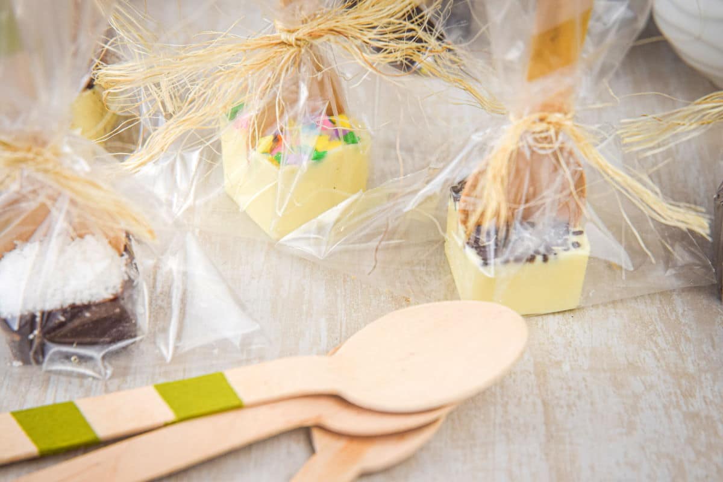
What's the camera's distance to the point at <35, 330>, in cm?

Roughly 28.0 centimetres.

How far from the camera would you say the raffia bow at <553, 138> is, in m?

Roughly 0.287 metres.

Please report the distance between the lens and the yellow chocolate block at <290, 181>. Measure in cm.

Roughly 32.3 centimetres.

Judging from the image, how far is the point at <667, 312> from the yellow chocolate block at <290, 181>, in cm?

Roughly 11.5 centimetres.

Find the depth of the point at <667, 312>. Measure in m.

Roughly 0.306 metres.

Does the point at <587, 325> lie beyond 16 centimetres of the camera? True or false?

True.

